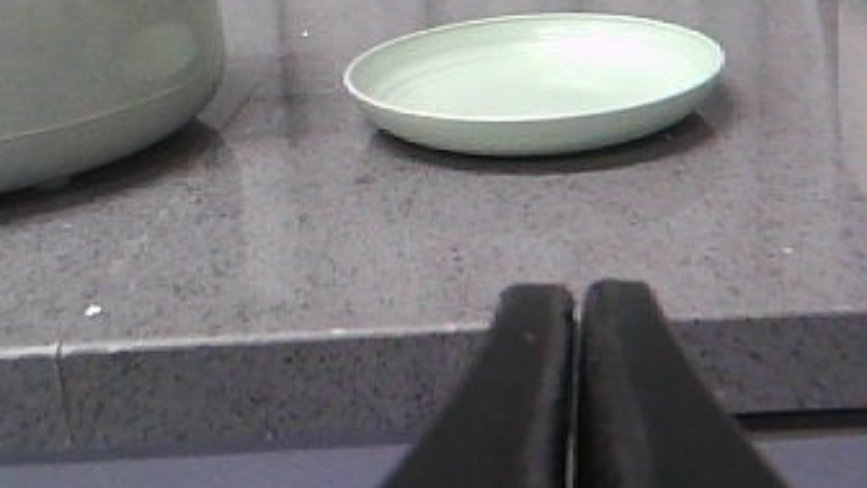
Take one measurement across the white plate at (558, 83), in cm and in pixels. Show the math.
True span ≈ 18.5 cm
Edges: (344, 83), (713, 83)
Apparent span = 713 − 344 = 369 px
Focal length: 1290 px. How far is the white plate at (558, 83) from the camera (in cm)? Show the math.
Depth = focal length × true span / apparent span = 1290 × 18.5 / 369 = 64.7 cm
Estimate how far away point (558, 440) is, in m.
0.077
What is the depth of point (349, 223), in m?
0.536
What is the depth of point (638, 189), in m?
0.551
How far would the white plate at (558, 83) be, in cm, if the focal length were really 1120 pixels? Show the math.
Depth = focal length × true span / apparent span = 1120 × 18.5 / 369 = 56.2 cm
